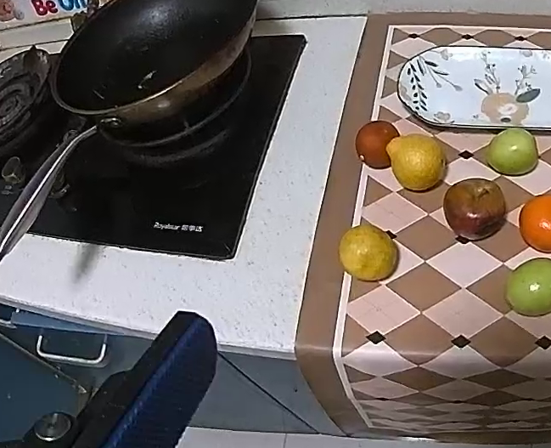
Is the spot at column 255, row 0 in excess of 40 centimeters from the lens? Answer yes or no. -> yes
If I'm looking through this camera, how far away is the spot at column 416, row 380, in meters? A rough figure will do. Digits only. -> 0.51
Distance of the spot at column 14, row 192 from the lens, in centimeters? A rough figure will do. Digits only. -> 76
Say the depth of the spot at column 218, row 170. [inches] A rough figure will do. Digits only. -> 27
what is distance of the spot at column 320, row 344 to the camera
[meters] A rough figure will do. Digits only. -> 0.51
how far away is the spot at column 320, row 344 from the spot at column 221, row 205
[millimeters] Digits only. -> 220
